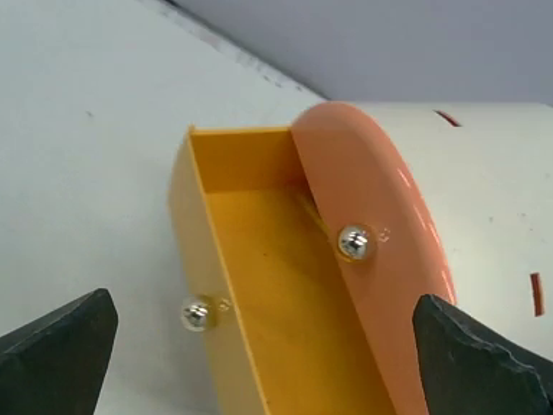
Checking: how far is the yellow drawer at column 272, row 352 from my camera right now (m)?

0.375 m

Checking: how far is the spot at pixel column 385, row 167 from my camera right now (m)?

0.291 m

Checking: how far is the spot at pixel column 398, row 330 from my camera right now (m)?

0.288 m

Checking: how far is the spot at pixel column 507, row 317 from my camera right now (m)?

0.274 m

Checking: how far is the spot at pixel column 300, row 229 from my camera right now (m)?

0.432 m

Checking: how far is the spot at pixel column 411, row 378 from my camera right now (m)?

0.282 m

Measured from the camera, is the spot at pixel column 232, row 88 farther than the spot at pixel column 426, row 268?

yes

